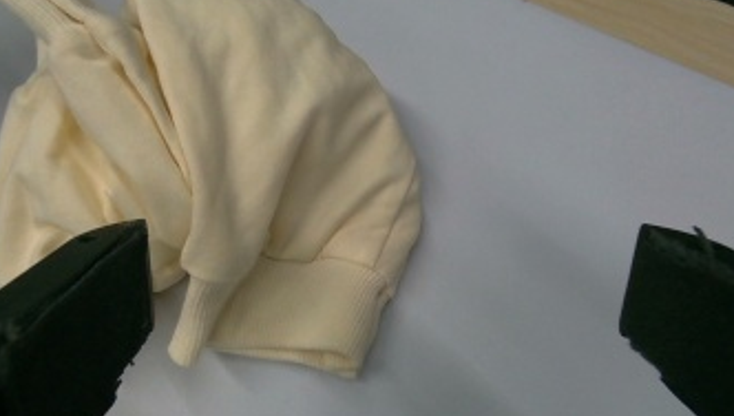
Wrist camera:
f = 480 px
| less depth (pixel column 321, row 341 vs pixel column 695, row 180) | Pixel column 321, row 341 |
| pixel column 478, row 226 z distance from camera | 0.22 metres |
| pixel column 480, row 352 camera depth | 0.19 metres |
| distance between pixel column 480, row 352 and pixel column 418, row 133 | 0.11 metres |
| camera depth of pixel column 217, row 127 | 0.16 metres |
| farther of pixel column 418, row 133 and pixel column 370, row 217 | Pixel column 418, row 133 |
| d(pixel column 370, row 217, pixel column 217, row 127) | 0.07 metres |
